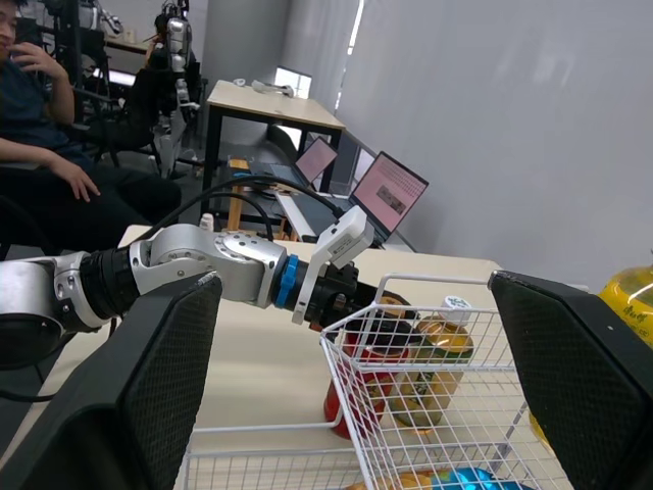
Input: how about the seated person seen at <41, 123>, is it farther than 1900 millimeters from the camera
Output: No.
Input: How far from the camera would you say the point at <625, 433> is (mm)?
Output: 59 millimeters.
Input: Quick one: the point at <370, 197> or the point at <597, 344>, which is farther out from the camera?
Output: The point at <370, 197>.
